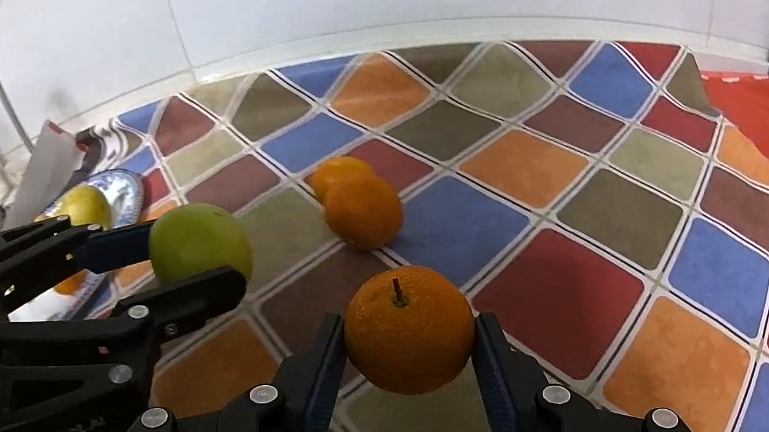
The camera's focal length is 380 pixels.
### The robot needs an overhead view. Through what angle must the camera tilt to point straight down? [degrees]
47

